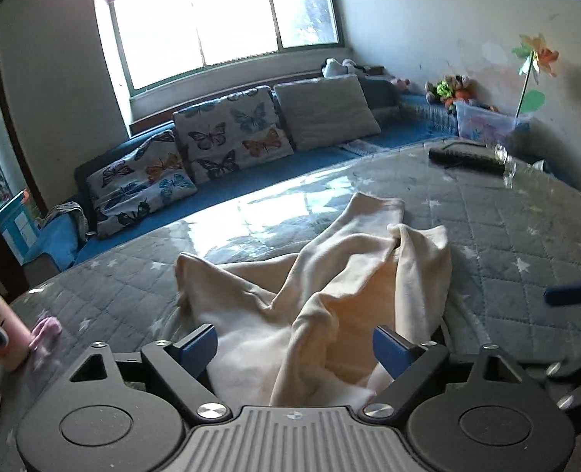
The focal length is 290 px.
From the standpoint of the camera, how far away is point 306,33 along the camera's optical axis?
2280mm

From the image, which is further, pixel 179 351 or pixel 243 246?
pixel 243 246

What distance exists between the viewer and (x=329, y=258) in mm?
297

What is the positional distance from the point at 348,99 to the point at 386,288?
1.786 m

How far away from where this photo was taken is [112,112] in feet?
4.791

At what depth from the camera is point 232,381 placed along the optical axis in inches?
8.45

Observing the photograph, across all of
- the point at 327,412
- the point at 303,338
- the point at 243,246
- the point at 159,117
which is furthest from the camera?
the point at 159,117

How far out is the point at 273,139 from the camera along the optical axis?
164.4cm

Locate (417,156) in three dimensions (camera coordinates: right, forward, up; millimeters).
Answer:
(262, 542, 170)

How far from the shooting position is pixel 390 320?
216 millimetres

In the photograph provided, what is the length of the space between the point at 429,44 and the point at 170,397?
2.294m

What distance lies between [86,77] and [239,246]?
1.841m

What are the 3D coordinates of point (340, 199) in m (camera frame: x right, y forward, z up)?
(0.077, 0.437, 0.057)

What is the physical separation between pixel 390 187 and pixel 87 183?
169.4 cm

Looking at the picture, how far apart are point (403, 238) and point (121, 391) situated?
0.255m

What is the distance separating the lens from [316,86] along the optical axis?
65.26 inches

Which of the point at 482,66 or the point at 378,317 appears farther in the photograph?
the point at 482,66

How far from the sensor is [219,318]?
0.275 metres

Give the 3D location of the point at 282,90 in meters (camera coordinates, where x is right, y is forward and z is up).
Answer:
(-0.051, 1.626, 0.911)

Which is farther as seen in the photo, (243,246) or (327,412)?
(243,246)

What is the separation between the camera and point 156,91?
197.8 cm

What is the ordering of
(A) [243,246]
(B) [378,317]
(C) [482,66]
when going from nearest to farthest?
(B) [378,317], (A) [243,246], (C) [482,66]

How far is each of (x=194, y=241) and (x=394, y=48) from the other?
2.346 m
